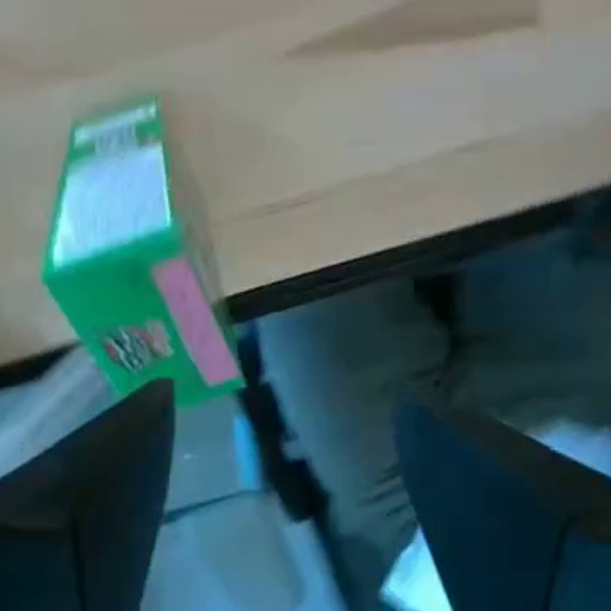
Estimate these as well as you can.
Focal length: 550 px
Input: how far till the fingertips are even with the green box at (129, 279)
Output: The axial distance from the jaws to the green box at (129, 279) is 5.3 cm.
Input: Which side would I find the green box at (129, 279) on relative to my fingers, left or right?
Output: For alignment with the green box at (129, 279), the direction of travel is left.
